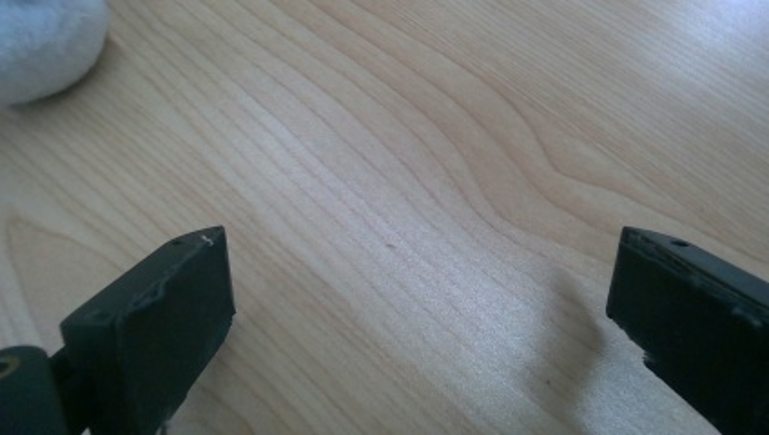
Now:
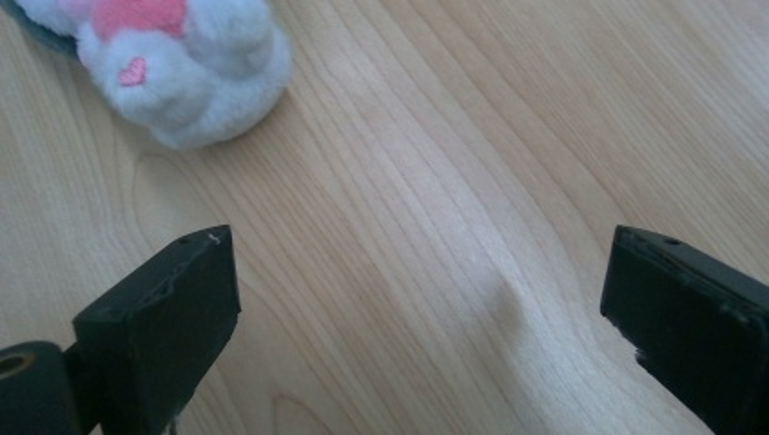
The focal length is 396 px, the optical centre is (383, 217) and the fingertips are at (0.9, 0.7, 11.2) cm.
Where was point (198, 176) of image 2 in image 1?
[16, 145]
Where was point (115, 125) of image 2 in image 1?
out of view
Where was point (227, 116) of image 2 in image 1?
[12, 42]
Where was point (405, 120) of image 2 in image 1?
[252, 50]
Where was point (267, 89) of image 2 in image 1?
[66, 16]
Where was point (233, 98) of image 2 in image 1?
[16, 19]
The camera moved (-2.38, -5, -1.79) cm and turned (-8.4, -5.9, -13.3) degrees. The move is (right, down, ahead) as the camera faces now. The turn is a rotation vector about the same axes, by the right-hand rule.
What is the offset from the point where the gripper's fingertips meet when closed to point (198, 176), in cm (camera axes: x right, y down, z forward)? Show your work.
Same point in image 1: (16, 145)
Lens distortion: small
Without the rotation = (16, 145) rotated by (8.4, 5.9, 13.3) degrees = (100, 15)
Parallax in y = 15 - 176 = -161 px
Pixels from centre = 15 - 217 = -202 px
Depth = (focal length × move down - pixels from centre × move ahead) / parallax = (396 × (-5) - (-202) × (-1.79)) / (-161) = (-1980 - 361.58) / (-161) = -2341.58 / (-161) = 14.5 cm
Right of the camera = (x - centre x) × depth / focal length = (198 - 383) × 14.5 / 396 = -6.8 cm
Down from the camera = (y - centre y) × depth / focal length = (176 - 217) × 14.5 / 396 = -1.5 cm
From the fingertips = (right, down, depth) - fingertips = (-6.8, -1.5, 14.5) - (0.9, 0.7, 11.2) = (-7.7, -2.2, 3.3) cm
Would the fingertips close on that exact spot? no
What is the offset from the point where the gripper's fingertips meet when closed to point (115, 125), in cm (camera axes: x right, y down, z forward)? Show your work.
Same point in image 1: out of view, so can't triangulate
Depth ≈ 15.1 cm
Right of the camera ≈ -10.4 cm
Down from the camera ≈ -3.5 cm
From the fingertips = (right, down, depth) - fingertips = (-10.4, -3.5, 15.1) - (0.9, 0.7, 11.2) = (-11.3, -4.2, 3.9) cm
Would the fingertips close on that exact spot? no
